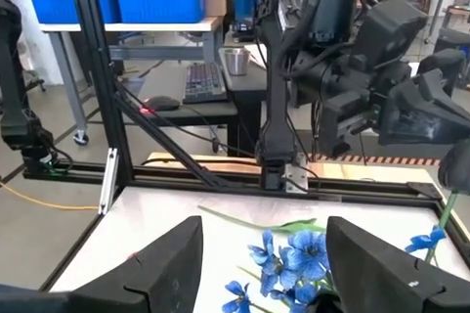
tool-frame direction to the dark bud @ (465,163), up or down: Down
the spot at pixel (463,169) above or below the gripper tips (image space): Above
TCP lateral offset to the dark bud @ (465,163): Right by 7 inches
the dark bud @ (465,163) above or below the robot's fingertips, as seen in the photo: Above
